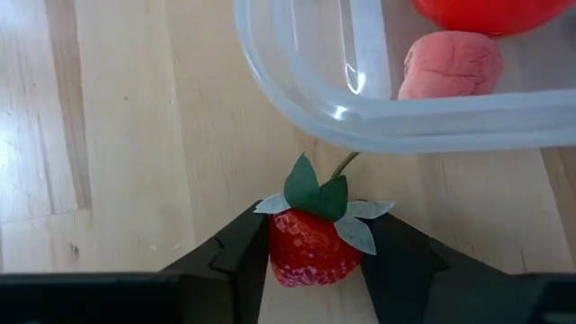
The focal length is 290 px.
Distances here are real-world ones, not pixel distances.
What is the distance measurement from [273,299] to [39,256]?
0.103 meters

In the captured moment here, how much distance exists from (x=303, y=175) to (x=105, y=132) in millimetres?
93

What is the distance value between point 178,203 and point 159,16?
8.4cm

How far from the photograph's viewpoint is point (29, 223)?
0.416ft

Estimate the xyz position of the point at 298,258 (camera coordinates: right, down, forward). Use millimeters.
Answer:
(2, 27, 84)

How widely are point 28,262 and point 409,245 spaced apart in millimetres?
154

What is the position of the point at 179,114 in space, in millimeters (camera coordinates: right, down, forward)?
(-47, -21, 123)

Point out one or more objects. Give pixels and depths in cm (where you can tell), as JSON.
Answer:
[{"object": "strawberry", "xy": [313, 243], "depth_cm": 8.4}, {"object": "tupperware", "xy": [396, 117]}]

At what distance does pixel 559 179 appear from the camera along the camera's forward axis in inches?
4.02

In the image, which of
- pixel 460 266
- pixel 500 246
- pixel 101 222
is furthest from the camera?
pixel 101 222

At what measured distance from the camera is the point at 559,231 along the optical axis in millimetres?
101

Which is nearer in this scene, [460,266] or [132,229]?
[460,266]

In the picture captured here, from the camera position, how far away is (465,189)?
0.106 metres

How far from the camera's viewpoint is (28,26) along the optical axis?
0.448 feet

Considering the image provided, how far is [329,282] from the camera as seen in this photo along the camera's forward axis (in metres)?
0.088

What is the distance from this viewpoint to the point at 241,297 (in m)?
0.064

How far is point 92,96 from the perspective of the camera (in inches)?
5.08
